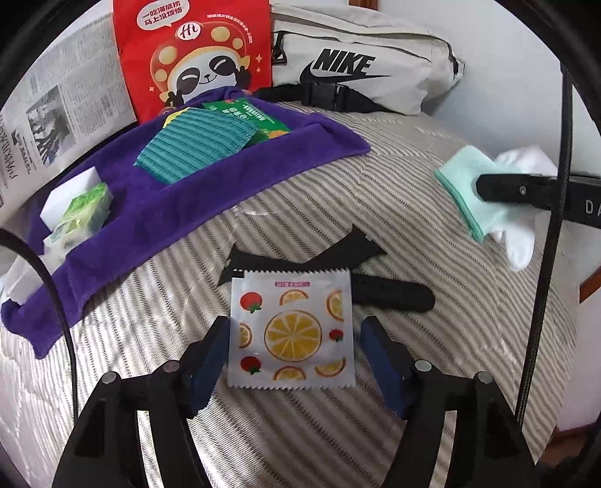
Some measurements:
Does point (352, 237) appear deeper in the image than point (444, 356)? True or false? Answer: True.
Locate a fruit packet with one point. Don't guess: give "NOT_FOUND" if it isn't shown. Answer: (292, 330)
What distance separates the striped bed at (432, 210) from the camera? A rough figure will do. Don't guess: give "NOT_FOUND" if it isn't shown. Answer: Roughly 18 cm.
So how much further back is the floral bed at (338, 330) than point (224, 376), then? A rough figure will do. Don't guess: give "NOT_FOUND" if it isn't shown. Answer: NOT_FOUND
